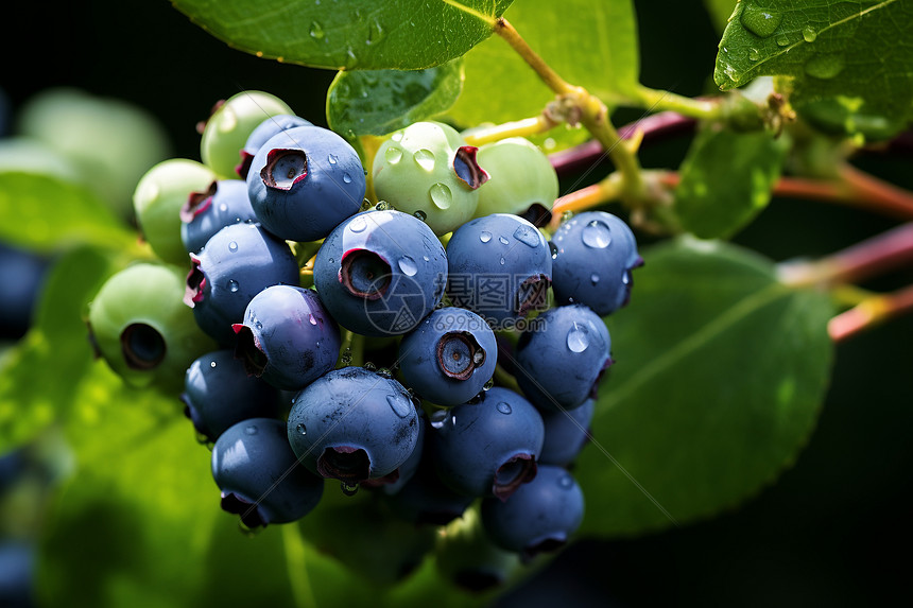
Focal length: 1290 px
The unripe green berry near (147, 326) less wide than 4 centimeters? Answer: yes
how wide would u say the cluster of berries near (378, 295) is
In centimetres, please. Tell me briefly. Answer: 5.3 centimeters or so.
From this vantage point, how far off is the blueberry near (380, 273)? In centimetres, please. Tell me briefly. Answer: It's 13.5 centimeters away.
